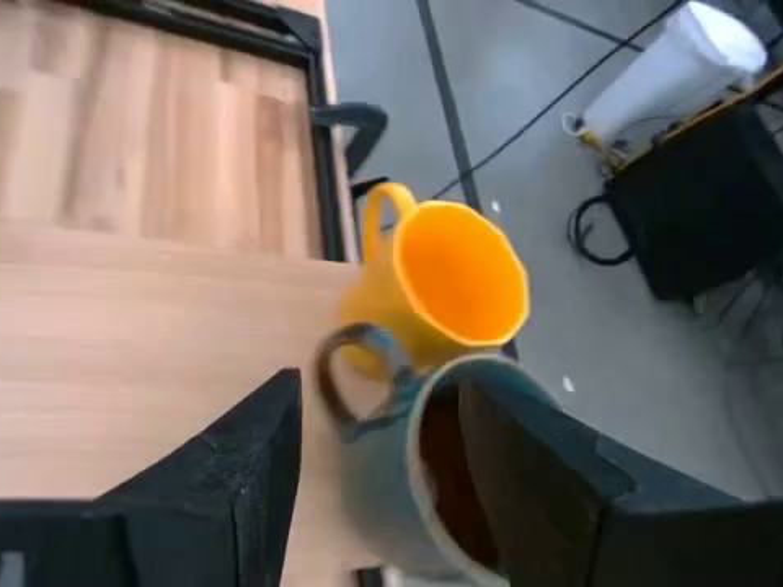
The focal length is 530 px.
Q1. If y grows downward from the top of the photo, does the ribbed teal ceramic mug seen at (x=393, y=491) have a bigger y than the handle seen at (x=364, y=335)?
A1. yes

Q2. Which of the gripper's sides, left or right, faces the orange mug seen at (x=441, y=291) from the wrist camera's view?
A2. right

